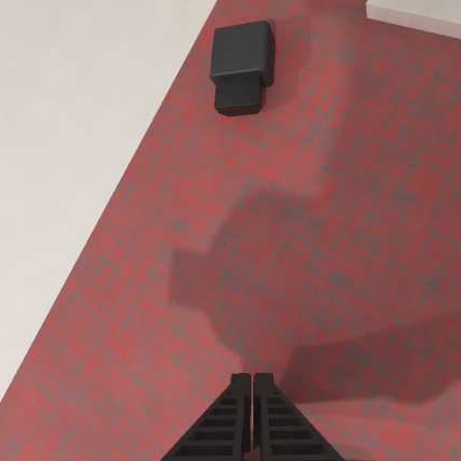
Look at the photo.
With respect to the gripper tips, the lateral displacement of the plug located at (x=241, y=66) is 0.4 cm left.
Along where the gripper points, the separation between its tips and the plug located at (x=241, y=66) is 4.1 cm.
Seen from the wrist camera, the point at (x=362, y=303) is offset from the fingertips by 4.2 cm right.
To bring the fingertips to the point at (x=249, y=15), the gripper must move 0.1 cm left, 15.8 cm up and 6.7 cm forward.
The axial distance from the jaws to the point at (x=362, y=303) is 0.8 cm.
